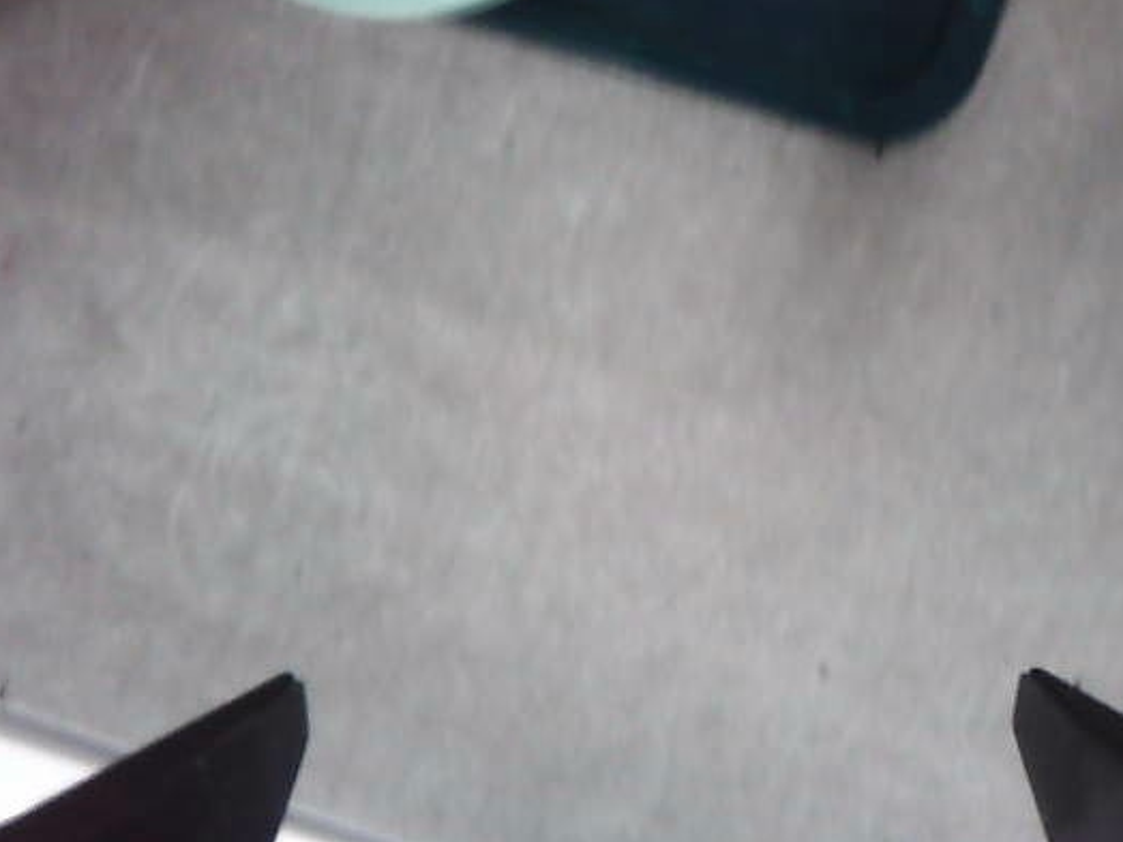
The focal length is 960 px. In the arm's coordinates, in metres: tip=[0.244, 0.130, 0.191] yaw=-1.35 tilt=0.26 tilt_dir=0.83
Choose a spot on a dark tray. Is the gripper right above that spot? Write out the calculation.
Dark tray: pixel (869, 50)
Spot straight below the gripper: (747, 485)
Error right in the picture ~ 0.030 m
Error up in the picture ~ 0.119 m
Picture right, in the arm's axes = (cos(yaw), sin(yaw)) = (cos(-1.35), sin(-1.35)) = (0.219, -0.976)
Picture up, in the arm's axes = (-sin(yaw), cos(yaw)) = (0.976, 0.219)
Move = error right * picture right + error up * picture up = 0.030 * (0.219, -0.976) + 0.119 * (0.976, 0.219) = (0.123, -0.003) m
New position = tip + move = (0.244, 0.130) + (0.123, -0.003) = (0.367, 0.127) m
Length of the move = sqrt(0.123**2 + (-0.003)**2) = 0.123 m
Lined up (within 0.02 m)? 0.123 >= 0.02, so no
